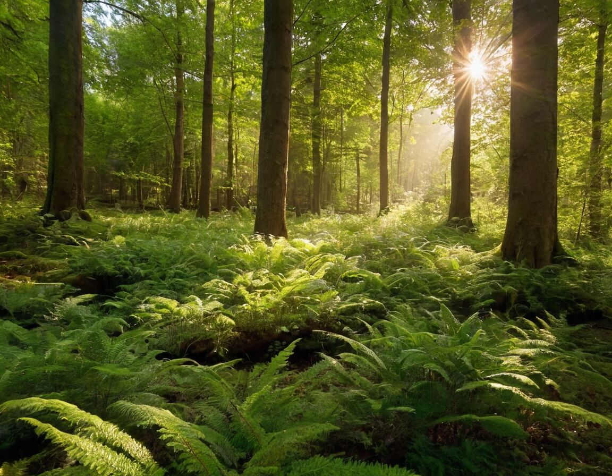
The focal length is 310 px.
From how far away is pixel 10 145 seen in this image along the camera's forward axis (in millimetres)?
8438

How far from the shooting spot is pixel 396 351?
8.22 ft

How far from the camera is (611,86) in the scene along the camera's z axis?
14.1 meters

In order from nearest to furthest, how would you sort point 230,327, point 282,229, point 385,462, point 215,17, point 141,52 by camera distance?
point 385,462 → point 230,327 → point 282,229 → point 141,52 → point 215,17

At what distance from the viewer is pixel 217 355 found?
336 cm

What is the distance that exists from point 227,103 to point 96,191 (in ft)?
90.8

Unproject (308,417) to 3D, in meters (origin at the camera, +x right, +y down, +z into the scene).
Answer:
(0.01, 1.10, 1.92)

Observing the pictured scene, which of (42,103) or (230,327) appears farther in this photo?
(42,103)

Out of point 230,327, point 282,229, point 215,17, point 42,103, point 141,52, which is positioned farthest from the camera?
point 215,17

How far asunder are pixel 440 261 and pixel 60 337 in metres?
5.45

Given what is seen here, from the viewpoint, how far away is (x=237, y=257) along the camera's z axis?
18.1 feet

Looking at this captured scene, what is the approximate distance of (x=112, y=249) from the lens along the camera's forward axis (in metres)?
5.64

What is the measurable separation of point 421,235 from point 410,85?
8.52 metres

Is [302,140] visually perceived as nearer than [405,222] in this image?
No

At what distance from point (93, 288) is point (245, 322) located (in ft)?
9.29

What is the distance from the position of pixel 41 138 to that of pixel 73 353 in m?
19.8

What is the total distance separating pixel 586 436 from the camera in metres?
2.10

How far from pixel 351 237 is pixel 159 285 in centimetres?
471

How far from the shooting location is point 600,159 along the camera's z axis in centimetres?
823

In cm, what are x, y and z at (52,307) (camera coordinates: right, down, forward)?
(-299, 83, 371)

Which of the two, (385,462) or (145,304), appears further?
(145,304)

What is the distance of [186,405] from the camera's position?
2242mm

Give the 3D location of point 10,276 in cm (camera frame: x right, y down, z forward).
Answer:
(-446, 58, 475)
